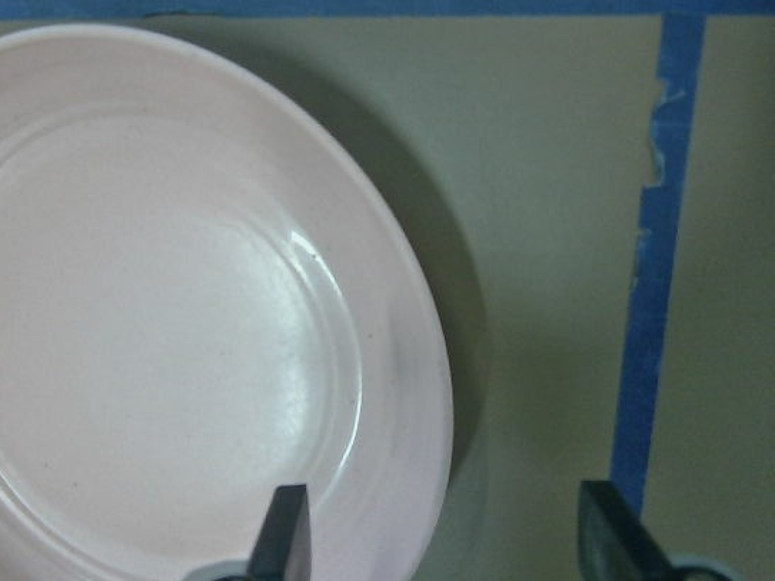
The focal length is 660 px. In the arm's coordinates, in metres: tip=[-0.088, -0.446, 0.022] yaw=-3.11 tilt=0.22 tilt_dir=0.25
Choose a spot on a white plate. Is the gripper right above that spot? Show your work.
White plate: at (183, 318)
Going straight down, the gripper lands at: (453, 476)
Offset right in the image ≈ -0.086 m
Offset up in the image ≈ 0.039 m
Image right, in the arm's axes = (cos(yaw), sin(yaw)) = (cos(-3.11), sin(-3.11)) = (-1.000, -0.032)
Image up, in the arm's axes = (-sin(yaw), cos(yaw)) = (0.032, -1.000)
Move = offset right * image right + offset up * image up = -0.086 * (-1.000, -0.032) + 0.039 * (0.032, -1.000) = (0.087, -0.036) m
Target = tip + move = (-0.088, -0.446) + (0.087, -0.036) = (-0.001, -0.482) m
Distance to move = sqrt(0.087^2 + (-0.036)^2) = 0.094 m
Lined up (within 0.02 m)? 0.094 >= 0.02, so no
